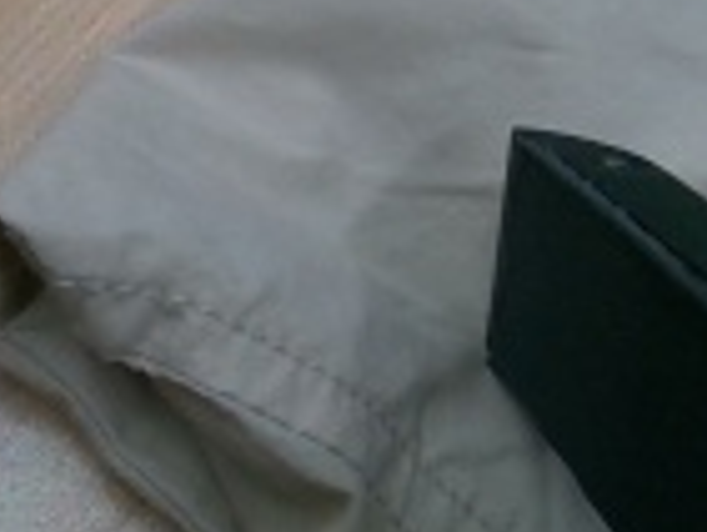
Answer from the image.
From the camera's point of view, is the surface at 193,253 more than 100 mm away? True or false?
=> False
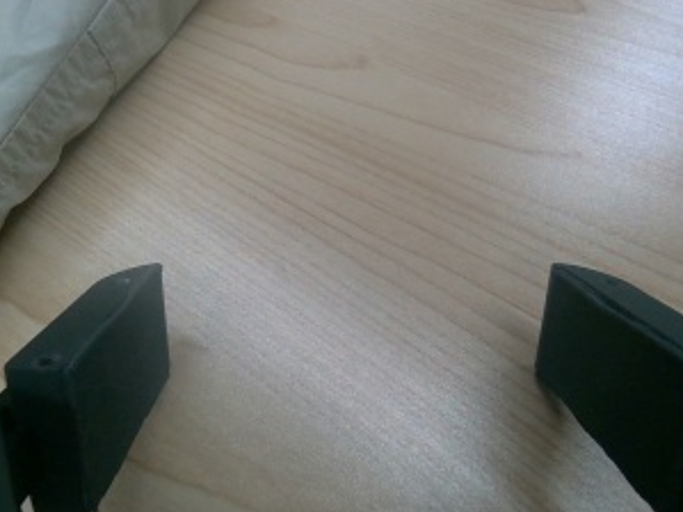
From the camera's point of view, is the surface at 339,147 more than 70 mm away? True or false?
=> True
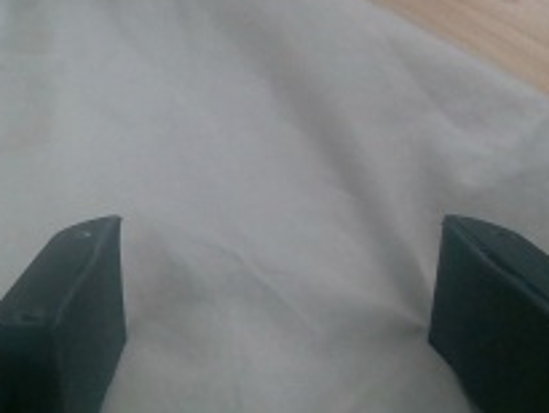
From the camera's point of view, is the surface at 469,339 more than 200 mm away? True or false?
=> False
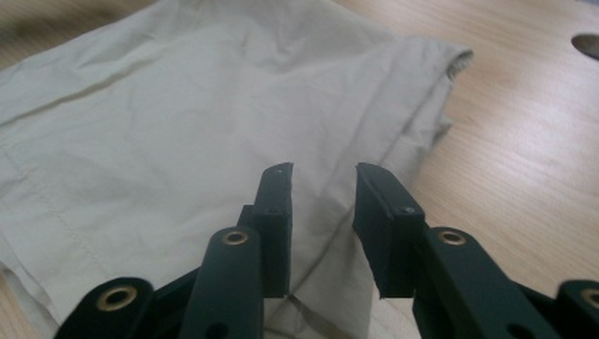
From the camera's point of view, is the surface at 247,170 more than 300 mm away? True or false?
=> False
